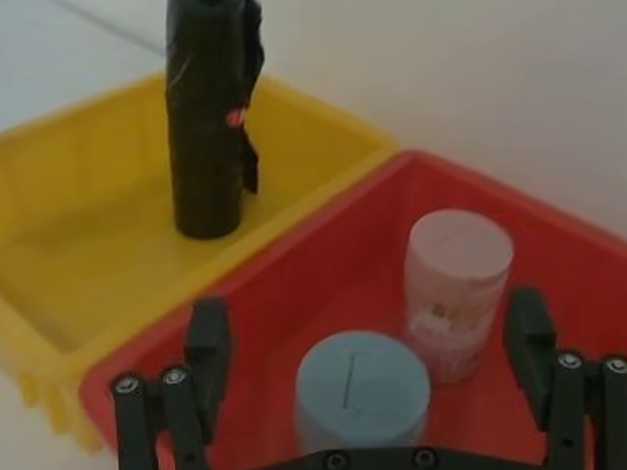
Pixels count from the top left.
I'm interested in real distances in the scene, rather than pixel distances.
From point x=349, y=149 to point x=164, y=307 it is 0.176 m.
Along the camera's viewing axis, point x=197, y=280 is 0.300 m out.
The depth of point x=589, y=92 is 0.380 m.
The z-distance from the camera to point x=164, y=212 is 0.440 m.
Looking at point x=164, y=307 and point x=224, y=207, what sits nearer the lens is point x=164, y=307.
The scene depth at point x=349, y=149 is 0.415 m.
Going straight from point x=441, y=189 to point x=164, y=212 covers 0.183 m.
